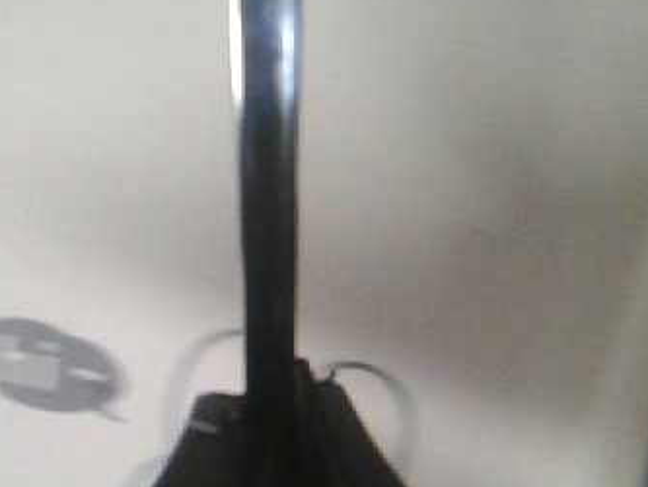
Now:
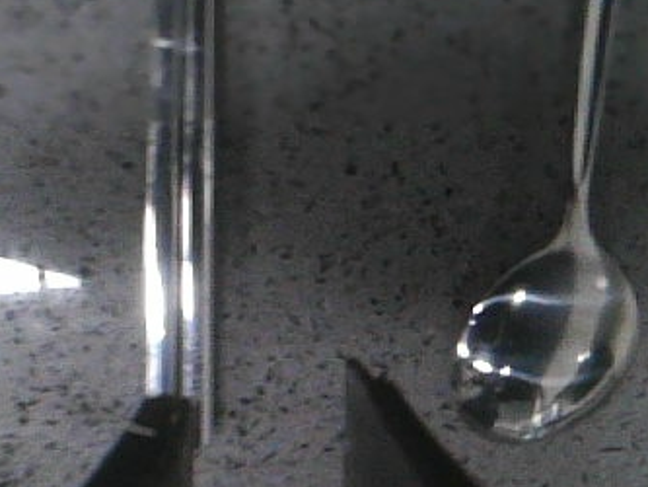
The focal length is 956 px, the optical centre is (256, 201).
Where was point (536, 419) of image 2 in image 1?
out of view
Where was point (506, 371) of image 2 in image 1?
out of view
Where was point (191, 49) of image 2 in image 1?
out of view
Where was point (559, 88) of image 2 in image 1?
out of view
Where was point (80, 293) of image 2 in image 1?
out of view
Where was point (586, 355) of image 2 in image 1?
out of view
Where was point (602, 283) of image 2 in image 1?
out of view
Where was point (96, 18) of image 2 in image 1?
out of view
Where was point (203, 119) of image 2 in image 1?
out of view
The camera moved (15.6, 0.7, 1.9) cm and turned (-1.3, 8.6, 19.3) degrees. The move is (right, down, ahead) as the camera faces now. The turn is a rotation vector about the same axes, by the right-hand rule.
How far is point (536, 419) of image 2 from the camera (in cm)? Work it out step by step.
Match in image 1: out of view, so can't triangulate
Depth by eye ≈ 20.1 cm
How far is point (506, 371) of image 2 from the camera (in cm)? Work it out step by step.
Match in image 1: out of view, so can't triangulate
Depth by eye ≈ 19.8 cm
